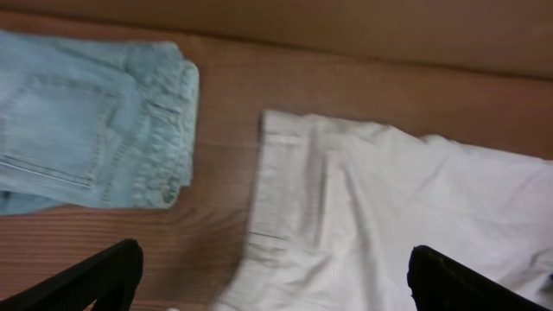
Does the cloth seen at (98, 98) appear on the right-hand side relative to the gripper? Nope
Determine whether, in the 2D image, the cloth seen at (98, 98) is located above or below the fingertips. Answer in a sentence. In the 2D image, the cloth seen at (98, 98) is above the fingertips.
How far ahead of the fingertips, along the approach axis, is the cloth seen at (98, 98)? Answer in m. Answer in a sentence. In the pointing direction, the distance still to close between the jaws and the cloth seen at (98, 98) is 0.285 m.
